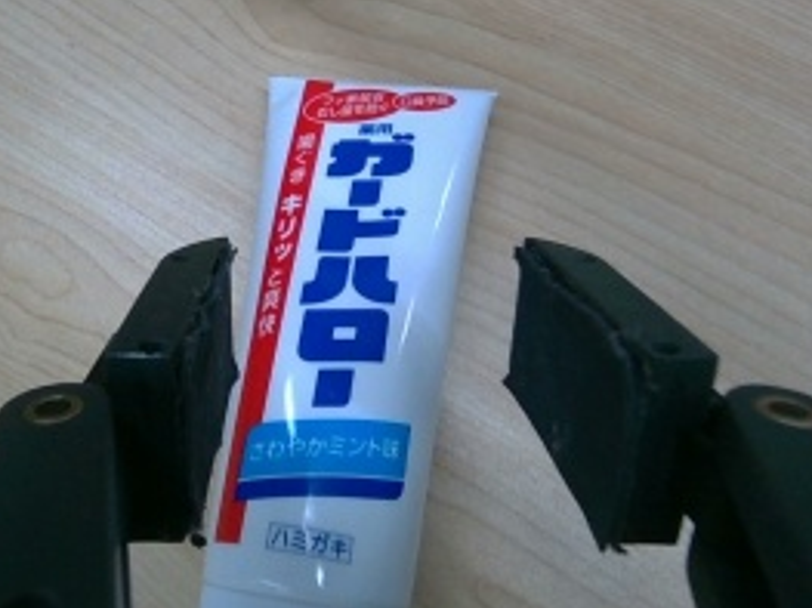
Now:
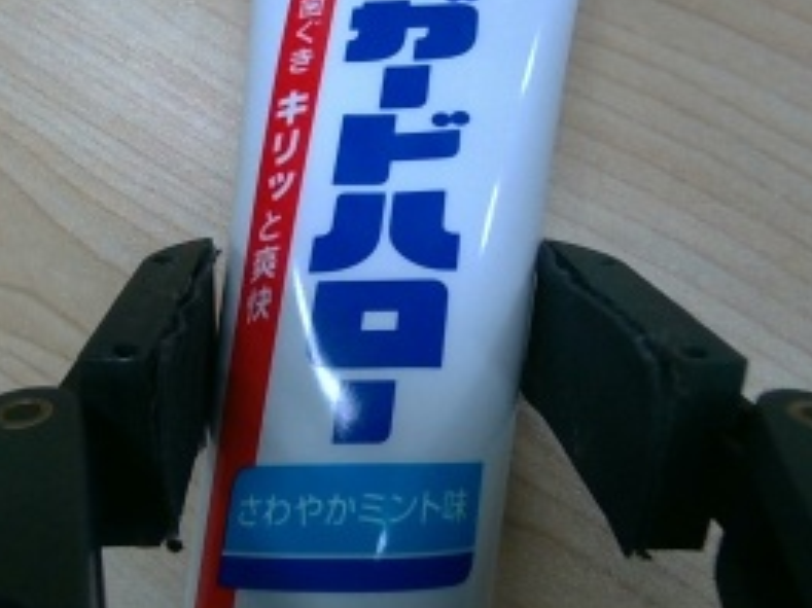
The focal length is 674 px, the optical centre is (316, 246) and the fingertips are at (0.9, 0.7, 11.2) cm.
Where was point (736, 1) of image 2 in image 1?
[594, 145]
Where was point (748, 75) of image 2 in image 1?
[604, 194]
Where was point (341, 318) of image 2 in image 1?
[319, 331]
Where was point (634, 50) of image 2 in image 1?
[526, 176]
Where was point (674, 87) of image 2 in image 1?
[554, 201]
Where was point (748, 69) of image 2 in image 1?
[604, 190]
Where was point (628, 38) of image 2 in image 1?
[522, 168]
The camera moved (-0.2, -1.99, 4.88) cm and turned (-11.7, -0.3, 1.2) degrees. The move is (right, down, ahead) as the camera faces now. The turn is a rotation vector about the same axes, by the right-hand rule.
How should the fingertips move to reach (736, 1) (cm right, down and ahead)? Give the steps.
In image 1: (594, 145)
Lens distortion: small
With the camera's turn undone = (594, 145) rotated by (11.7, 0.3, -1.2) degrees = (610, -9)
Disparity in x = 610 - 736 = -126 px
Pixels from centre = 610 - 316 = 294 px
Depth = (focal length · move right - pixels from centre · move ahead) / disparity = (674 · (-0.2) - 294 · 4.88) / (-126) = (-134.8 - 1434.72) / (-126) = -1569.52 / (-126) = 12.5 cm
Right of the camera = (x - centre x) · depth / focal length = (736 - 316) · 12.5 / 674 = 7.8 cm
Down from the camera = (y - centre y) · depth / focal length = (1 - 246) · 12.5 / 674 = -4.5 cm
Offset = (right, down, depth) - fingertips = (7.8, -4.5, 12.5) - (0.9, 0.7, 11.2) = (6.9, -5.2, 1.3) cm
Between the fingers? no
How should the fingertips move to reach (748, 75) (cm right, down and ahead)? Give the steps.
In image 1: (604, 194)
Lens distortion: small
With the camera's turn undone = (604, 194) rotated by (11.7, 0.3, -1.2) degrees = (617, 45)
Disparity in x = 617 - 748 = -131 px
Pixels from centre = 617 - 316 = 301 px
Depth = (focal length · move right - pixels from centre · move ahead) / disparity = (674 · (-0.2) - 301 · 4.88) / (-131) = (-134.8 - 1468.88) / (-131) = -1603.68 / (-131) = 12.2 cm
Right of the camera = (x - centre x) · depth / focal length = (748 - 316) · 12.2 / 674 = 7.8 cm
Down from the camera = (y - centre y) · depth / focal length = (75 - 246) · 12.2 / 674 = -3.1 cm
Offset = (right, down, depth) - fingertips = (7.8, -3.1, 12.2) - (0.9, 0.7, 11.2) = (6.9, -3.8, 1.0) cm
Between the fingers? no
